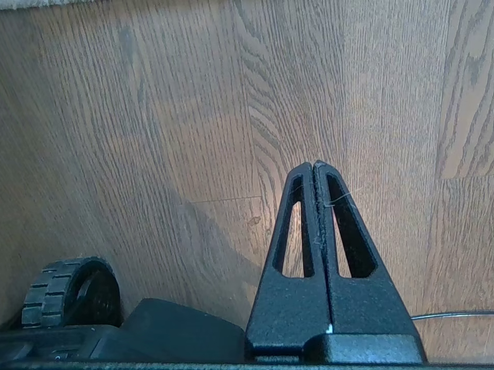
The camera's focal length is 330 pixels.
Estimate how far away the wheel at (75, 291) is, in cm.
44.8
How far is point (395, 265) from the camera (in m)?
0.53
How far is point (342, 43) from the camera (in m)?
0.40
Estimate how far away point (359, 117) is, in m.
0.43
